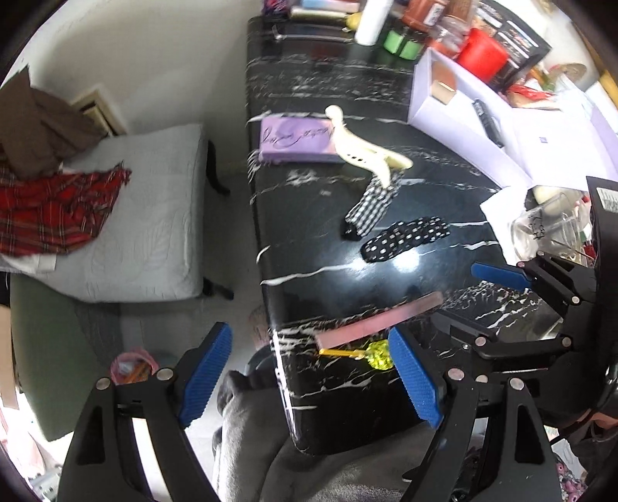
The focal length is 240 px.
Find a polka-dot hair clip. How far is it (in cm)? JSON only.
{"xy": [405, 239], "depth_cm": 22.0}
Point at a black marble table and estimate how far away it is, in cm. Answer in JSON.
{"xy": [309, 251], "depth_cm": 21.0}
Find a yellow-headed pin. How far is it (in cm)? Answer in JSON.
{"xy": [372, 351], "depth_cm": 18.3}
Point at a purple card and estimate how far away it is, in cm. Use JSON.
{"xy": [293, 141], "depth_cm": 21.2}
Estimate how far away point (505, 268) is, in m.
0.140
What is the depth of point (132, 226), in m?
0.447
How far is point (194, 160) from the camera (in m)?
0.514
